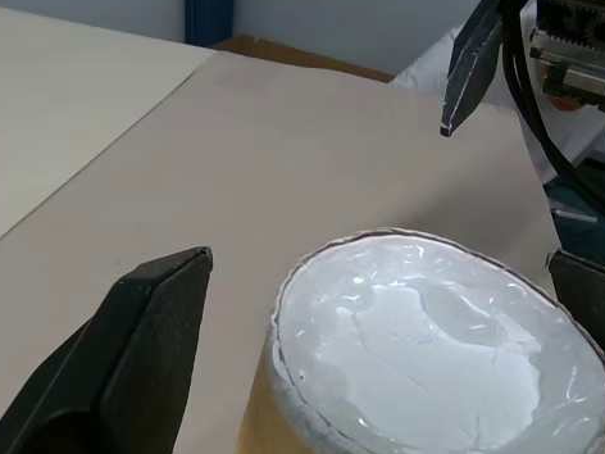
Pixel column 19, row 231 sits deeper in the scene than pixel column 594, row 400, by 10.3 inches.
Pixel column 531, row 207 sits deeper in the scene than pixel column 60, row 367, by 14.2 inches.
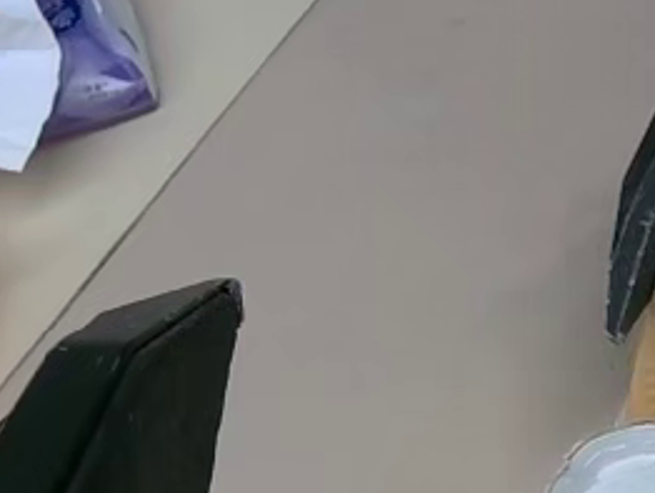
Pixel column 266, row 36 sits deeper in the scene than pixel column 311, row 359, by 4.9 inches.
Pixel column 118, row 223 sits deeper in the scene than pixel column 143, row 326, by 12.2 inches.
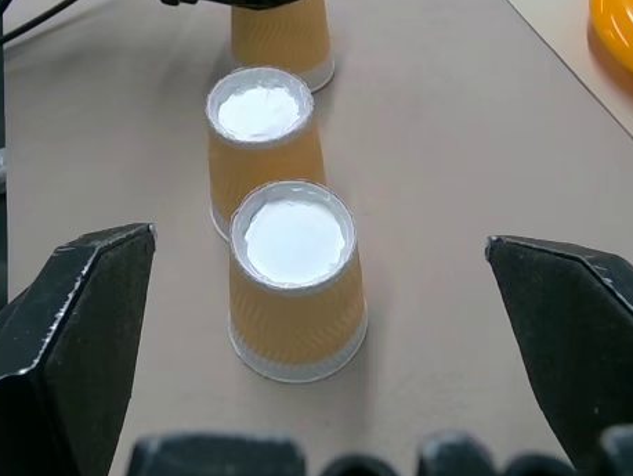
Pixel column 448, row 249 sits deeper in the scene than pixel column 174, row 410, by 2.1 inches.
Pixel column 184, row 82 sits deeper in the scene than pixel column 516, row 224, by 2.4 inches.
